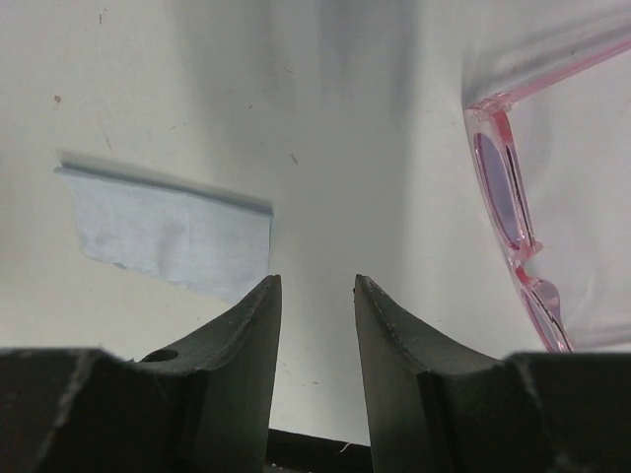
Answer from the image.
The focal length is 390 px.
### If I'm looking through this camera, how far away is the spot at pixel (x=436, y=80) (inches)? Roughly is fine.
roughly 6 inches

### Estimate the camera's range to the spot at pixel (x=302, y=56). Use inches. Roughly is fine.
roughly 7 inches

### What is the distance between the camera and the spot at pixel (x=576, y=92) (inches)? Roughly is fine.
roughly 6 inches

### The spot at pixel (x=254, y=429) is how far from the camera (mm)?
roughly 92 millimeters

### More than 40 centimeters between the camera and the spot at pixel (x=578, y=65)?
no

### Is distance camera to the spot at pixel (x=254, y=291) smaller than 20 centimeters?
yes

